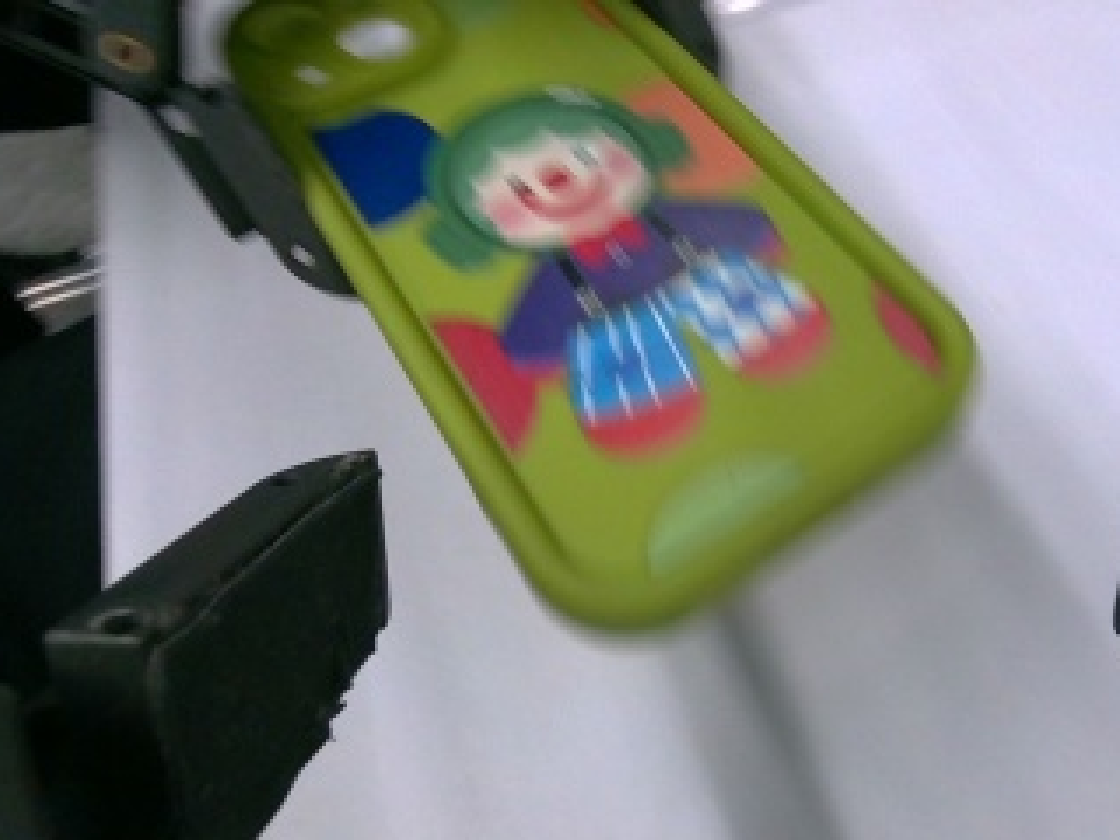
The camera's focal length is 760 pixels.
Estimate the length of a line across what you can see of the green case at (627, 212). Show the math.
Real size ≈ 7.4 cm
Edges: (396, 355), (763, 130)
Size in the image = √((763 − 396)² + (355 − 130)²) = 430 px
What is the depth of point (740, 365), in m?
0.116
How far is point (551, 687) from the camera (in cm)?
17.9
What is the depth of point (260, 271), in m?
0.247
